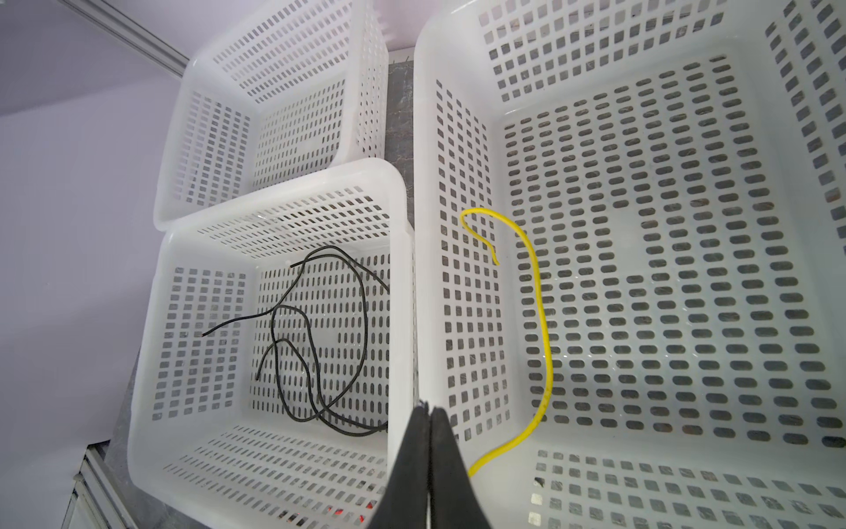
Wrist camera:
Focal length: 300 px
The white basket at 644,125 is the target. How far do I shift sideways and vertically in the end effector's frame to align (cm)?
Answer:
right by 17.8 cm / up by 6.6 cm
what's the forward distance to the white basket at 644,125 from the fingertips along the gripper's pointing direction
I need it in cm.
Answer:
19.4 cm
